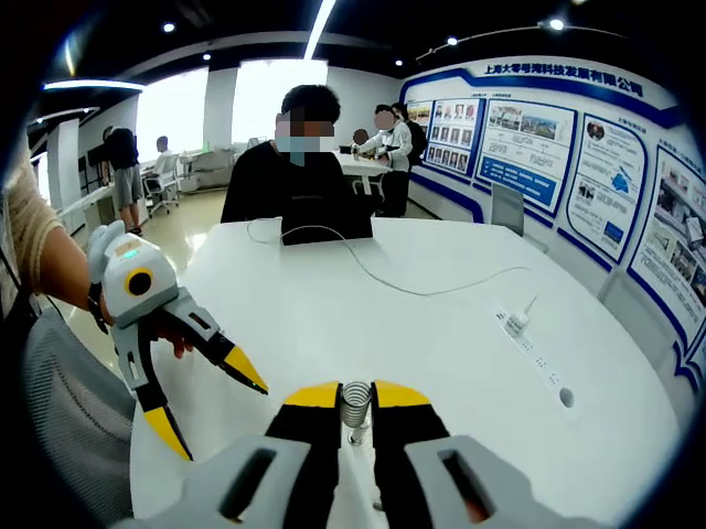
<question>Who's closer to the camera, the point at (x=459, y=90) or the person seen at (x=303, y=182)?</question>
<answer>The person seen at (x=303, y=182) is closer to the camera.</answer>
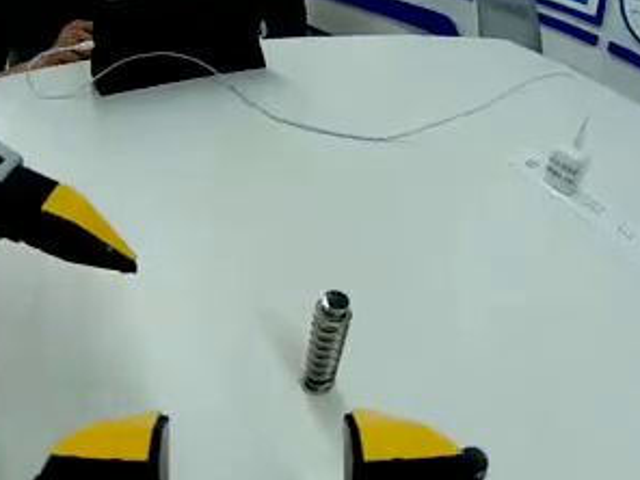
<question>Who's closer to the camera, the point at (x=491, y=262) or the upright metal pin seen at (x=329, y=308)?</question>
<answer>The upright metal pin seen at (x=329, y=308) is closer to the camera.</answer>
